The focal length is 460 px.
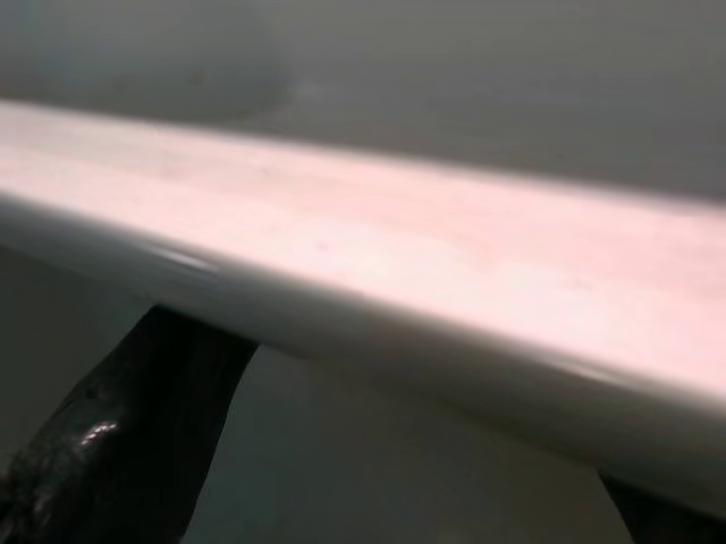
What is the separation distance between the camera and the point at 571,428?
5.4 centimetres

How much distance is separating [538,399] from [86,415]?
5.6 centimetres

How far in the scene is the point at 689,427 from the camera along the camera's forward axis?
0.046m

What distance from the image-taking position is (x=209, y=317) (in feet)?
0.228

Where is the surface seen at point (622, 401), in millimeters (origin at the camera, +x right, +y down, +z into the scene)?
(28, 14, 48)

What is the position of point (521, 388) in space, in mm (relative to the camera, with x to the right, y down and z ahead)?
(19, 14, 53)

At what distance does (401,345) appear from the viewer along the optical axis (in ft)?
0.190

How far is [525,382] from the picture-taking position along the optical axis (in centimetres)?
5.2

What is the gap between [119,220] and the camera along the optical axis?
0.072 m

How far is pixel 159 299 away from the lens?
0.238 ft

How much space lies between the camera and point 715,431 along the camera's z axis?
45 millimetres

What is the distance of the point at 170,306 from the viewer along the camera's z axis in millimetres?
71

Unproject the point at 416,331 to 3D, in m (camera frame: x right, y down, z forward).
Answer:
(0.007, 0.008, 0.056)
